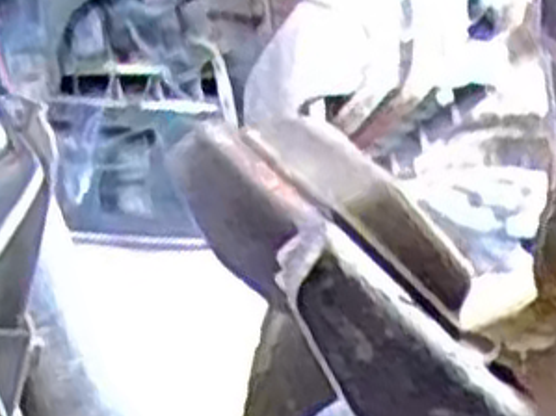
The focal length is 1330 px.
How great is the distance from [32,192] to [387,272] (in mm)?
416

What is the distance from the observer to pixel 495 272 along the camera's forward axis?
0.729m

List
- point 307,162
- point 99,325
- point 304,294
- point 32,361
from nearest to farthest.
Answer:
point 304,294, point 307,162, point 32,361, point 99,325

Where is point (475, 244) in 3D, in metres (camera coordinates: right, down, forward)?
(0.110, 0.020, 0.744)

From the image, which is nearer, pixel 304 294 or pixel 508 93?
pixel 304 294

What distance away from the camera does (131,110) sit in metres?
1.452

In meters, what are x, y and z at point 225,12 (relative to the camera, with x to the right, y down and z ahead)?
(-0.054, -0.204, 1.384)

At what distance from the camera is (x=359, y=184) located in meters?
0.281

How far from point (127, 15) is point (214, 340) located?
1.453 feet

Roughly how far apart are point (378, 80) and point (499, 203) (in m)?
0.376

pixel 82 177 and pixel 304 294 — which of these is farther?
pixel 82 177

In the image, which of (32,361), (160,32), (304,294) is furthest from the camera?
(160,32)

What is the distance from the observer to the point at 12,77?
55.37 inches

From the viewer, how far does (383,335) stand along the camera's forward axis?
265 millimetres

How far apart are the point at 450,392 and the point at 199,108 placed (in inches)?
47.62

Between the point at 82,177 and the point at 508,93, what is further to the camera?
the point at 82,177

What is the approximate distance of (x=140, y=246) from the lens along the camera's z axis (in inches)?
59.30

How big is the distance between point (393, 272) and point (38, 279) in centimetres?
45.1

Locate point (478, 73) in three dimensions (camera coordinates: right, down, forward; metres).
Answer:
(0.180, -0.121, 1.184)

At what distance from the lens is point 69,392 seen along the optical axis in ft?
2.418

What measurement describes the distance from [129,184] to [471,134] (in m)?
0.433

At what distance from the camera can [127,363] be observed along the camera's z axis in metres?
1.594

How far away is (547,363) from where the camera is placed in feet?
0.992
